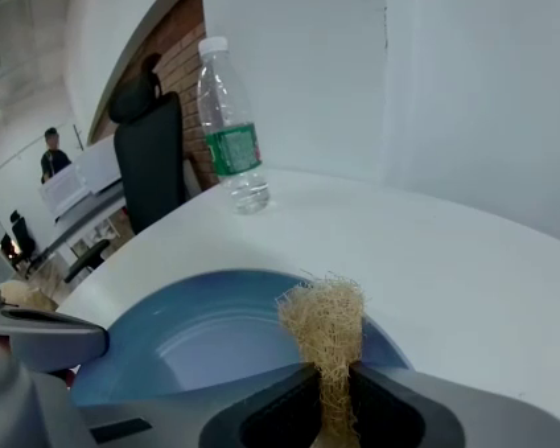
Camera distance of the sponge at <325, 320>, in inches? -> 3.5 in
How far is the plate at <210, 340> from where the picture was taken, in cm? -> 13.5 cm
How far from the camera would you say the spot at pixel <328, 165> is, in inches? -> 14.1 in
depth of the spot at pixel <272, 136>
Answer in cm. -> 42.1 cm
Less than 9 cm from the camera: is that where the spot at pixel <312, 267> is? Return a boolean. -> false
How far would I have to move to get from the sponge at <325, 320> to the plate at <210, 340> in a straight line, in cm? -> 9.5 cm
